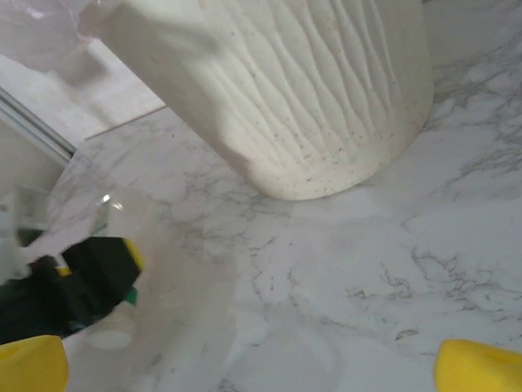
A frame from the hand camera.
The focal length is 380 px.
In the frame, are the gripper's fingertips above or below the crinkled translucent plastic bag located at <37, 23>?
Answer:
below
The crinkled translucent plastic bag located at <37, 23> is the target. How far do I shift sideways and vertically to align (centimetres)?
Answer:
left 11.6 cm, up 8.1 cm
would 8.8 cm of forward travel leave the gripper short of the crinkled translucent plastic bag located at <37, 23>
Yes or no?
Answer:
yes
